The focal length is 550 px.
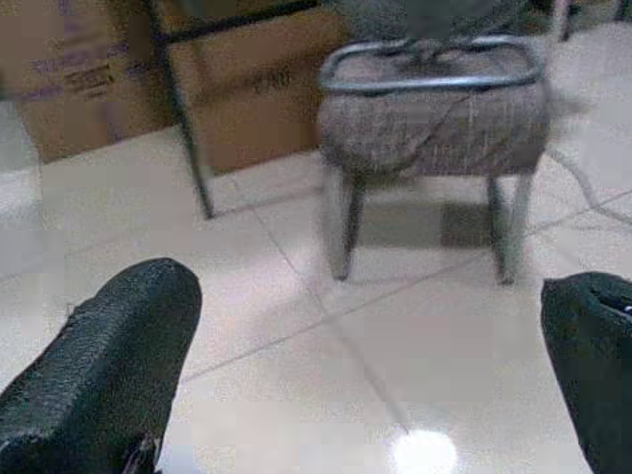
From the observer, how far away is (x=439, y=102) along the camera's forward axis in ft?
3.000

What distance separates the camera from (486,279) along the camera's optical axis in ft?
3.717

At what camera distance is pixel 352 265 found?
1216 mm

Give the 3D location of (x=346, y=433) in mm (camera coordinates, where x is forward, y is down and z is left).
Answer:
(900, 325, -50)

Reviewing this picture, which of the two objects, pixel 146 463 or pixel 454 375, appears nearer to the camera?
pixel 146 463

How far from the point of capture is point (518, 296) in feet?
3.560

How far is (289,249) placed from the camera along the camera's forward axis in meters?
1.289

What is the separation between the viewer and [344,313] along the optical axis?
1.108m

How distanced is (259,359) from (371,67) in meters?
0.596

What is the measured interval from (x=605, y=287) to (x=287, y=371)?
0.963 m

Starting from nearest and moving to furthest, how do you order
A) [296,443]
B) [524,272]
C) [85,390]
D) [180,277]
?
1. [85,390]
2. [180,277]
3. [296,443]
4. [524,272]

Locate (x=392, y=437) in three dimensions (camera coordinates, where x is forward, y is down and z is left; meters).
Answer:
(0.885, 0.327, -0.125)

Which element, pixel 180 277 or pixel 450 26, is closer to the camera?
pixel 180 277

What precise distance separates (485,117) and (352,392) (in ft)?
1.699

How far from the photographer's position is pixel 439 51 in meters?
1.092

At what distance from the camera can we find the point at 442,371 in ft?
3.183

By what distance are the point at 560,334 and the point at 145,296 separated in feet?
0.225

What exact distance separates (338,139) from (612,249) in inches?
25.91

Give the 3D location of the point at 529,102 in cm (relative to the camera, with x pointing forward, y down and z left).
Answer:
(88.6, -21.7, -34.5)

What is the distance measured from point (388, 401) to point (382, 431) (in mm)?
60

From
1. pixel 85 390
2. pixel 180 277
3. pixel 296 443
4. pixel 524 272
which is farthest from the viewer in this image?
pixel 524 272

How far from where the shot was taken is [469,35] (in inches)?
42.98

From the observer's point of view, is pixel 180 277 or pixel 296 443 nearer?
pixel 180 277
